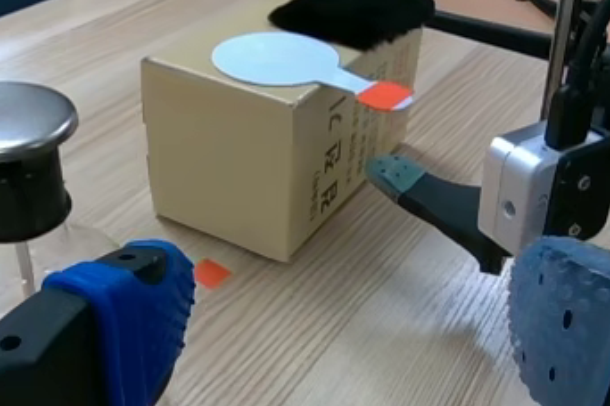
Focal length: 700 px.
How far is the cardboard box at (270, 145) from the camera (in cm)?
40.4
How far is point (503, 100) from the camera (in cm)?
59.0
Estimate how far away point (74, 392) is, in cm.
10.1
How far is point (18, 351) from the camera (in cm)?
9.1
